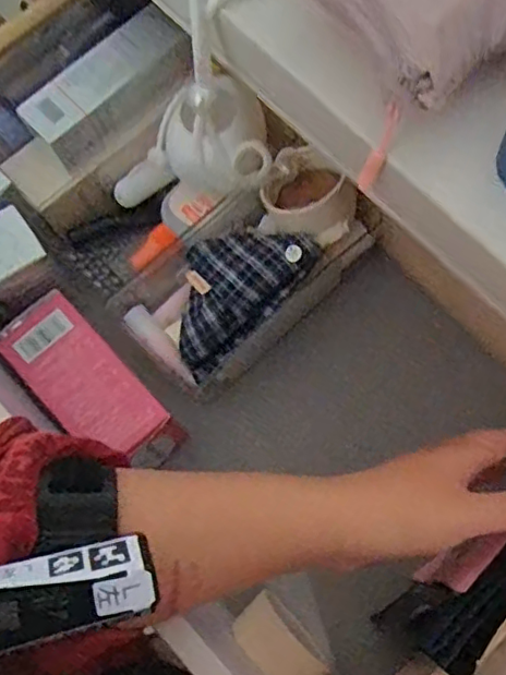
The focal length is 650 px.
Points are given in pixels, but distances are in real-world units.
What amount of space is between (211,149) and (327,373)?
19.9 cm

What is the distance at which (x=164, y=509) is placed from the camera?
0.955 ft

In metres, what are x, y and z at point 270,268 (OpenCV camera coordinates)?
(0.014, -0.047, 0.478)

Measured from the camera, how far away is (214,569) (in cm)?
29.6

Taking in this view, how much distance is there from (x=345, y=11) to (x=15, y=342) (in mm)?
305

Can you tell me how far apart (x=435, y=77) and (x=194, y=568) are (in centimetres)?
25.4

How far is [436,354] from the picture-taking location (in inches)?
21.67

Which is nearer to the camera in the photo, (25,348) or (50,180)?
(25,348)

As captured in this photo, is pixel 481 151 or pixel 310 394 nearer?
pixel 481 151

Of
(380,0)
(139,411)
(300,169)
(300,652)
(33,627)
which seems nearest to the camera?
(33,627)

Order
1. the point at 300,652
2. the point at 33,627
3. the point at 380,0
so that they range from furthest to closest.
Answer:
the point at 300,652 > the point at 380,0 > the point at 33,627

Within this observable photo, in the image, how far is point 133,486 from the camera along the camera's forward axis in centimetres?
30.0

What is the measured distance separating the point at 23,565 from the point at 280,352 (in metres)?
0.31

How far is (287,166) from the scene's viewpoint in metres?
0.50

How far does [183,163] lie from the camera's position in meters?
0.54

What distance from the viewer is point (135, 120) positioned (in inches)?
21.76

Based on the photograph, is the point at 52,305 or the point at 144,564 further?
the point at 52,305

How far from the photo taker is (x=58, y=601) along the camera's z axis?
0.24m

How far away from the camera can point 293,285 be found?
48.4 centimetres

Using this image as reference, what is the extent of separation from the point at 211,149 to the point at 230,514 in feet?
0.84

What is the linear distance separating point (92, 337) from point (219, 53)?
0.21 meters

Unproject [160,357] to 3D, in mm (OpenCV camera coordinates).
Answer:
(-68, 16, 497)

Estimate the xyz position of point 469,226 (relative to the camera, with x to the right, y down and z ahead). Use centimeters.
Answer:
(11.4, -5.8, 34.3)
